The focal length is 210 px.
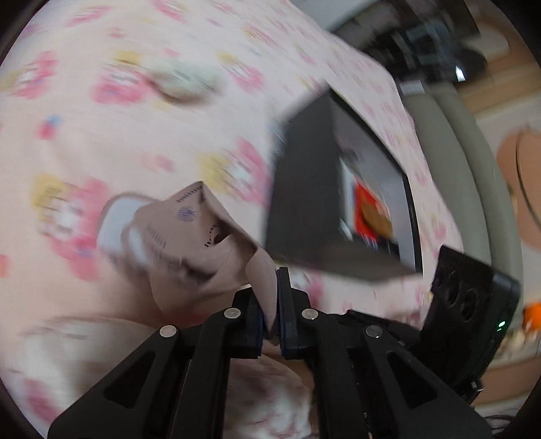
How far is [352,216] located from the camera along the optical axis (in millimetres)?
308

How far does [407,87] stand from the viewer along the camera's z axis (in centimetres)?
100.3

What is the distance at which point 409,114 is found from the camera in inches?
39.29

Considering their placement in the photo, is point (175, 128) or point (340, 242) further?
point (175, 128)

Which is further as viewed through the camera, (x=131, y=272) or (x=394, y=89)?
(x=394, y=89)

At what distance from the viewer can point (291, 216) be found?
208 mm

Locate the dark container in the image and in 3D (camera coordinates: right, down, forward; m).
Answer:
(304, 189), at (0.036, -0.031, 0.207)

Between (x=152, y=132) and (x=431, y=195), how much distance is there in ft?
2.782

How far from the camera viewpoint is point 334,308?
0.921ft

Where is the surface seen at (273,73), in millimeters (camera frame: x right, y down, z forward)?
(9, -288, 335)

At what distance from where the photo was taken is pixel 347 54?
0.756 m

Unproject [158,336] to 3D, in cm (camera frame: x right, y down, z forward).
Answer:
(-3.9, 4.1, 5.8)

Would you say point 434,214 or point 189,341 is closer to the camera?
point 189,341

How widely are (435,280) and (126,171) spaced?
28.6 centimetres

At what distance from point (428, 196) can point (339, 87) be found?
497mm

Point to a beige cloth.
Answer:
(189,236)

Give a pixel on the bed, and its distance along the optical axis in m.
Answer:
(101, 142), 0.143 m

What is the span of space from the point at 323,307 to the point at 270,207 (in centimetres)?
15.9

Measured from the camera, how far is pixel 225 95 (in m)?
0.249

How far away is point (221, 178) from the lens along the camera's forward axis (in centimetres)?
22.1
